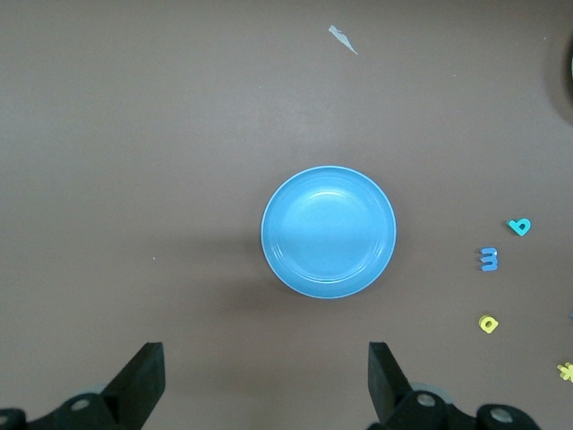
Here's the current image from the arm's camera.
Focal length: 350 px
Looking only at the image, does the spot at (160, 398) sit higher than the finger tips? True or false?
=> False.
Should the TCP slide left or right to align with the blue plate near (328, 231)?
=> Right.
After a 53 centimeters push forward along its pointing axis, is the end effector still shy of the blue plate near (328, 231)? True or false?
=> False.
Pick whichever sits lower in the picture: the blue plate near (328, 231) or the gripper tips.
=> The gripper tips.
